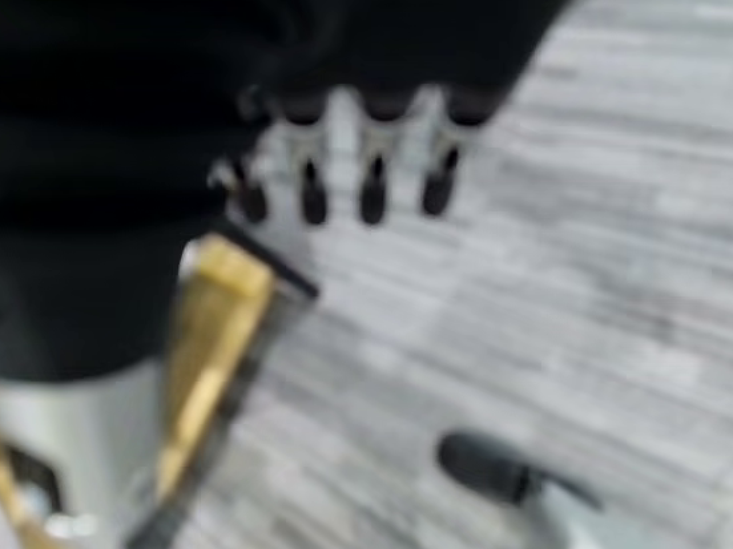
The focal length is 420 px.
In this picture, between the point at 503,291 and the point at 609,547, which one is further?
the point at 503,291

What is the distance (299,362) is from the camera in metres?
0.725

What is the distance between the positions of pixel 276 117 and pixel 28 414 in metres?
0.098

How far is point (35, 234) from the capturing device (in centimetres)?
6.9

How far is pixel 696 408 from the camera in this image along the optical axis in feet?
1.710

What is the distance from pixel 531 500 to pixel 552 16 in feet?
1.417

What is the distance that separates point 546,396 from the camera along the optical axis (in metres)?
0.578

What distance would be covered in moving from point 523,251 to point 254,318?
43.1cm

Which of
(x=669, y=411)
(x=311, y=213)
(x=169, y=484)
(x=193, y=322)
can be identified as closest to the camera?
(x=311, y=213)

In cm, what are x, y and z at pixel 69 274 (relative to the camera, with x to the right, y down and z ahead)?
(-5.5, 0.0, 7.6)

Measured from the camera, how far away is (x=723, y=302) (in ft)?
1.815

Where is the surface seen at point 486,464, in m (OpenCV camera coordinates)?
(0.152, 0.243, 0.530)

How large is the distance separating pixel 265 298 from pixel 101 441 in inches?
21.50

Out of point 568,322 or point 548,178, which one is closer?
point 568,322

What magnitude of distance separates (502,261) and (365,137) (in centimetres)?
58.0

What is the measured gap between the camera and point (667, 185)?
631 millimetres

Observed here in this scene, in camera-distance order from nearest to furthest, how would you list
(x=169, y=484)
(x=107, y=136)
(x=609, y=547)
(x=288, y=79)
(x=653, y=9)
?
1. (x=107, y=136)
2. (x=288, y=79)
3. (x=609, y=547)
4. (x=169, y=484)
5. (x=653, y=9)

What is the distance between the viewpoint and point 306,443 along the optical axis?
2.182ft

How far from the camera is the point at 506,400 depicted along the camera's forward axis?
593 millimetres

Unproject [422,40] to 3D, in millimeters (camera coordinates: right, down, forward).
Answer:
(10, -43, 80)

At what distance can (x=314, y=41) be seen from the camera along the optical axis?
0.075 metres

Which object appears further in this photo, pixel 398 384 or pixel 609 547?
pixel 398 384

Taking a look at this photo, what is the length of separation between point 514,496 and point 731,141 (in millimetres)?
585
